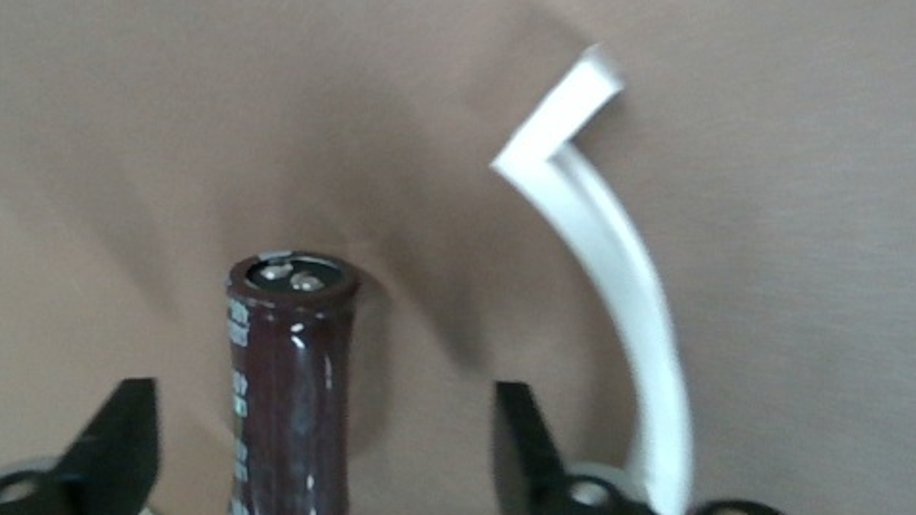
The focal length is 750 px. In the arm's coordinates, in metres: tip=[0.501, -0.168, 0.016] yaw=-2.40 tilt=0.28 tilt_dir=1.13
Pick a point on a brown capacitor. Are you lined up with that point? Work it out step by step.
Brown capacitor: at (290, 299)
Spot straight below the gripper: (325, 433)
Error right in the picture: about -0.006 m
Error up in the picture: about 0.032 m
Picture right, in the arm's axes = (cos(yaw), sin(yaw)) = (cos(-2.40), sin(-2.40)) = (-0.737, -0.675)
Picture up, in the arm's axes = (-sin(yaw), cos(yaw)) = (0.675, -0.737)
Move = error right * picture right + error up * picture up = -0.006 * (-0.737, -0.675) + 0.032 * (0.675, -0.737) = (0.026, -0.020) m
New position = tip + move = (0.501, -0.168) + (0.026, -0.020) = (0.527, -0.188) m
Length of the move = sqrt(0.026^2 + (-0.020)^2) = 0.033 m
Lined up (within 0.02 m)? 0.033 >= 0.02, so no
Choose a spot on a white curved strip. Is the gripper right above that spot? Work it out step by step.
White curved strip: at (545, 167)
Spot straight below the gripper: (325, 433)
Error right in the picture: about 0.046 m
Error up in the picture: about 0.062 m
Picture right, in the arm's axes = (cos(yaw), sin(yaw)) = (cos(-2.40), sin(-2.40)) = (-0.737, -0.675)
Picture up, in the arm's axes = (-sin(yaw), cos(yaw)) = (0.675, -0.737)
Move = error right * picture right + error up * picture up = 0.046 * (-0.737, -0.675) + 0.062 * (0.675, -0.737) = (0.008, -0.077) m
New position = tip + move = (0.501, -0.168) + (0.008, -0.077) = (0.509, -0.245) m
Length of the move = sqrt(0.008^2 + (-0.077)^2) = 0.077 m
Lined up (within 0.02 m)? 0.077 >= 0.02, so no
